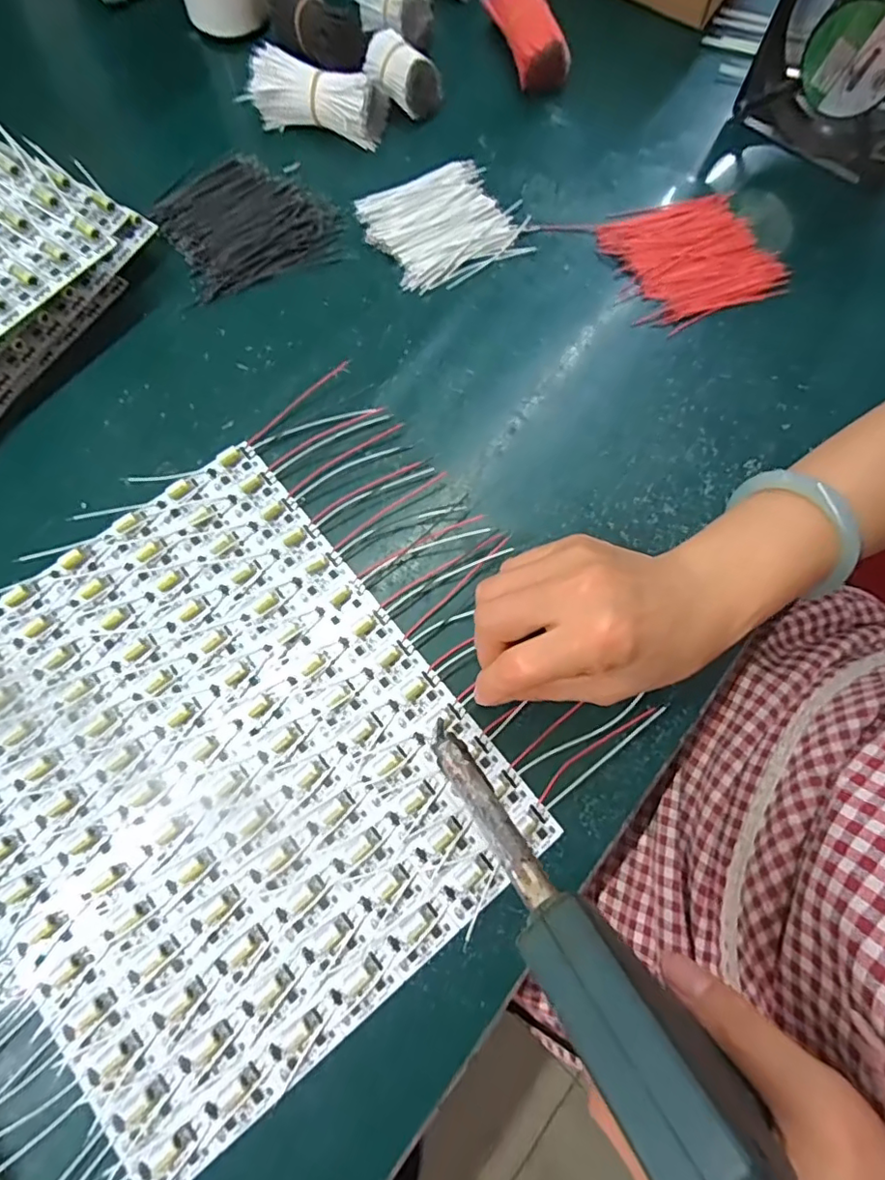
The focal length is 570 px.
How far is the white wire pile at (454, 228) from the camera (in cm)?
39.5
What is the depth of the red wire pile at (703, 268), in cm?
38.9
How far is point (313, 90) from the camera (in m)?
0.388
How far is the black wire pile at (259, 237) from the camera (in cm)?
39.7
